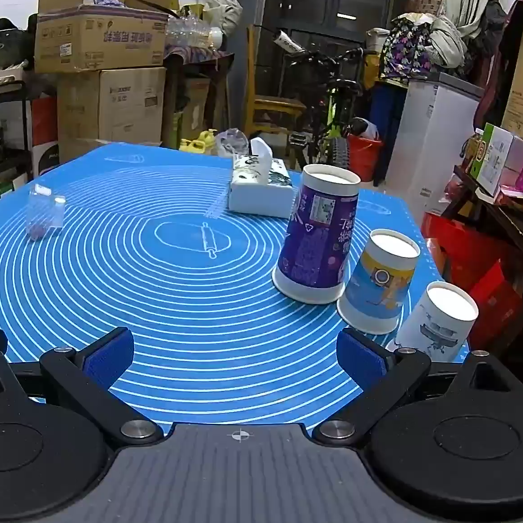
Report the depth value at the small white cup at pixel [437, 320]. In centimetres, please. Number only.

22.2

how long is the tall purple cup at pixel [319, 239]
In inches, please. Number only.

5.4

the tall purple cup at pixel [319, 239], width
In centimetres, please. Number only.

6.5

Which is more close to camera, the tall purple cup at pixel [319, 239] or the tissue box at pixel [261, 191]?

tall purple cup

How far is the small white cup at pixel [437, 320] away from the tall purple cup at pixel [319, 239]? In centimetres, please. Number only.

12.9

